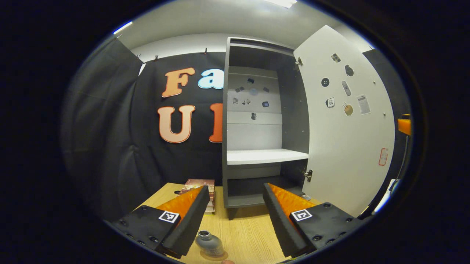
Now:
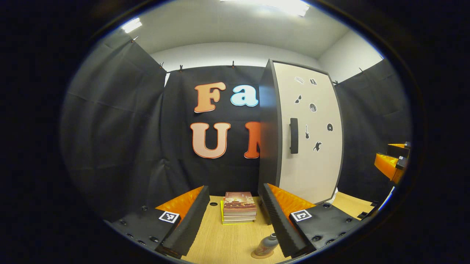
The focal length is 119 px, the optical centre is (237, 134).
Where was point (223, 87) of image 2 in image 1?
[192, 72]
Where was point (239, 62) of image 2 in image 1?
[212, 49]
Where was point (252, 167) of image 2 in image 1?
[216, 152]
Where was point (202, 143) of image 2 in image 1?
[168, 127]
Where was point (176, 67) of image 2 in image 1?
[152, 58]
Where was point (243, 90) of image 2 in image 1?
[211, 73]
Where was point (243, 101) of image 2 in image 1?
[211, 83]
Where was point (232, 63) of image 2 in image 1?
[205, 50]
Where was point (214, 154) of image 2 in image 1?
[179, 139]
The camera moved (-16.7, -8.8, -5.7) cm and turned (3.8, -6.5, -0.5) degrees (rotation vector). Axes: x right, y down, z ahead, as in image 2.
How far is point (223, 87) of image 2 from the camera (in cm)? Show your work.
Same point in image 1: (192, 72)
Lens distortion: too large to triangulate
Depth ≈ 101.7 cm
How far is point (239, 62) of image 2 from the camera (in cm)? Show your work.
Same point in image 1: (212, 49)
Lens distortion: too large to triangulate
Depth ≈ 106.6 cm
